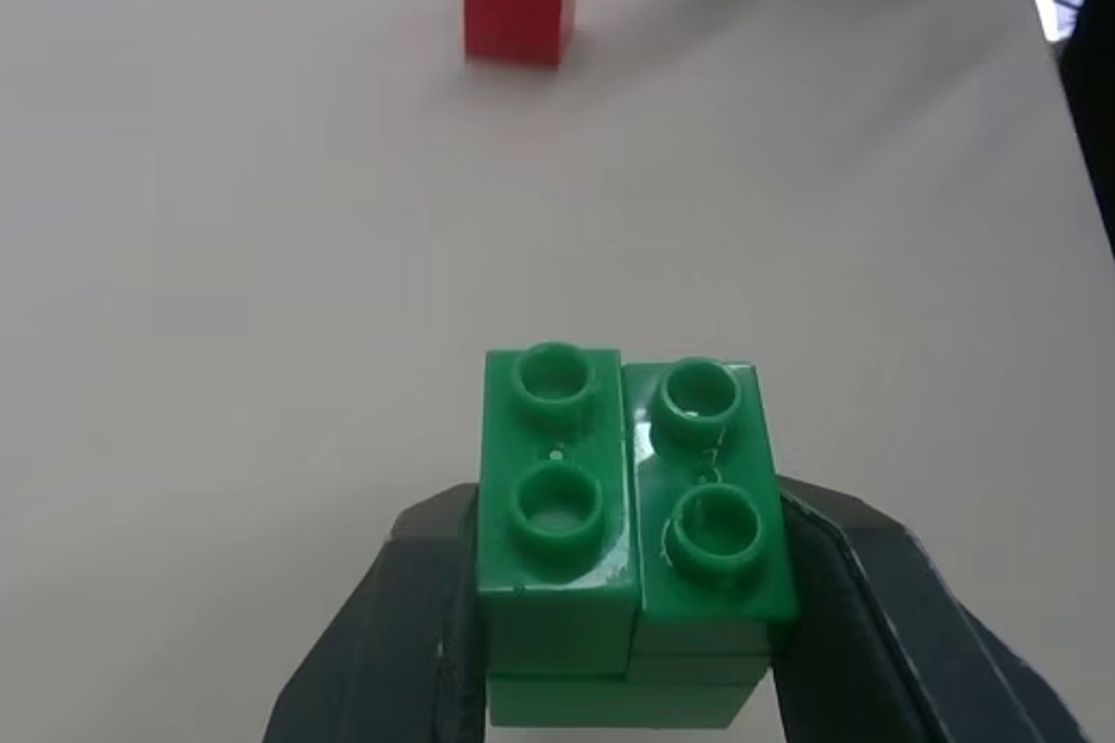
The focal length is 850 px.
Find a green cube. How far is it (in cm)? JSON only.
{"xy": [557, 550], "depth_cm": 8.1}
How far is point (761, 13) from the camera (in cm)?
27.6
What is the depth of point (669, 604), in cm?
8.2
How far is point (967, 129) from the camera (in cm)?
24.3
